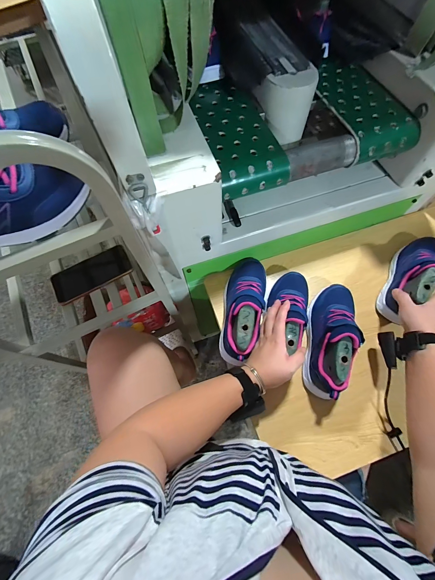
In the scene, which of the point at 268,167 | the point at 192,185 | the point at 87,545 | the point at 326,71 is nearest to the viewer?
the point at 87,545

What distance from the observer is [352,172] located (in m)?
0.572

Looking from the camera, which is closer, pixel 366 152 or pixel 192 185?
pixel 192 185

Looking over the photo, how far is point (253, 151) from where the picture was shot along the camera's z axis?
1.520ft

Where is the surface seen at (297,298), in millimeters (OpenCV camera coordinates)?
(170, 19, 543)

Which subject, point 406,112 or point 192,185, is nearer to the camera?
point 192,185

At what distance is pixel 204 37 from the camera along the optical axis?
0.358 meters

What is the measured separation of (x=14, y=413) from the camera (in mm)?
1251

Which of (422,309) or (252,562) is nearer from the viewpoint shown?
(252,562)

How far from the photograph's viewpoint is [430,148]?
49.8 centimetres

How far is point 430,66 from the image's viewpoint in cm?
46.9

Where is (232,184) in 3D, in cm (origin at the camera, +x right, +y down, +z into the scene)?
(2.6, -18.9, 45.8)

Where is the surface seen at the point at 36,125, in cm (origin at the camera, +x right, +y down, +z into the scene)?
(-22.6, -20.5, 31.8)

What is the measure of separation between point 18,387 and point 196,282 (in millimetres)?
1268

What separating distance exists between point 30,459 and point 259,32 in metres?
1.757

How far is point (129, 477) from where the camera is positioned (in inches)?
9.45

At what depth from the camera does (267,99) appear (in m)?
0.509

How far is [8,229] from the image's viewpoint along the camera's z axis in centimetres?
27.7

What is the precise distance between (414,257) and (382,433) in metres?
0.396

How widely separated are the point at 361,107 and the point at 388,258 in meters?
0.346

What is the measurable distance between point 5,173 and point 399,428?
2.375 ft

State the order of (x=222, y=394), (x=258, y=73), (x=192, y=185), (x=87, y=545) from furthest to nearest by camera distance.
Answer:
(x=258, y=73)
(x=222, y=394)
(x=192, y=185)
(x=87, y=545)

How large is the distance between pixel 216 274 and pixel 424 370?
45.2 cm
